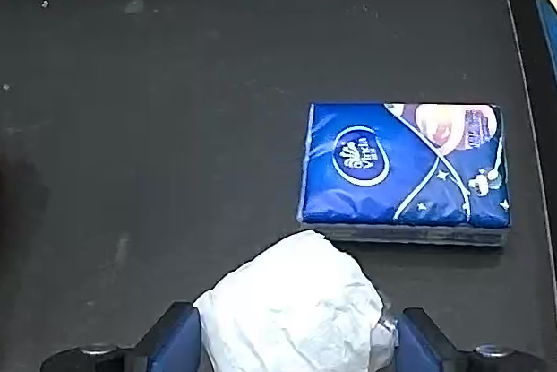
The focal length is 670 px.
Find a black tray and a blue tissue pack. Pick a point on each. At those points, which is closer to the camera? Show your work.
Black tray: at (191, 107), depth ≈ 27.7 cm
Blue tissue pack: at (405, 174), depth ≈ 22.0 cm
Compare the depths: 22.0 < 27.7
Answer: blue tissue pack
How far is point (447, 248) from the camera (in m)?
0.226
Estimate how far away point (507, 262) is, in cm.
22.1
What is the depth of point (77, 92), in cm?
29.1
